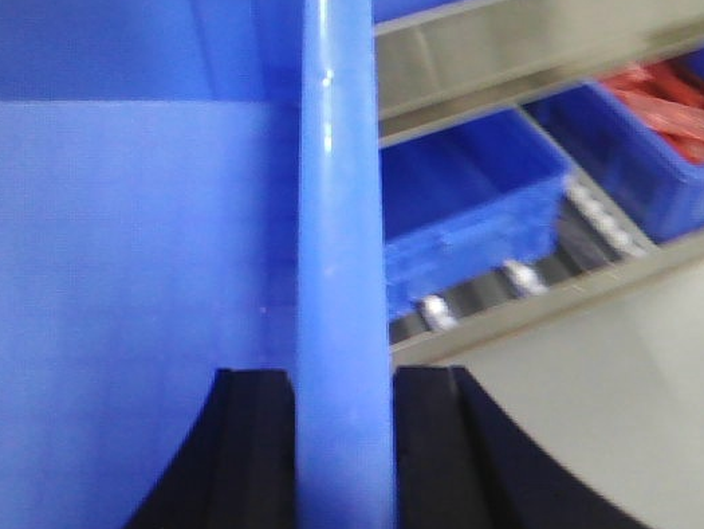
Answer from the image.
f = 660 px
- distance camera to the spot at pixel (22, 211): 29.9 centimetres
- measured depth of the spot at pixel (483, 180): 100.6 centimetres
- the spot at pixel (146, 520) observed depth: 7.7 centimetres
- farther from lens, the spot at pixel (683, 400) or the spot at pixel (209, 216): the spot at pixel (683, 400)
- farther item, the spot at pixel (337, 59) vs the spot at pixel (75, 336): the spot at pixel (75, 336)
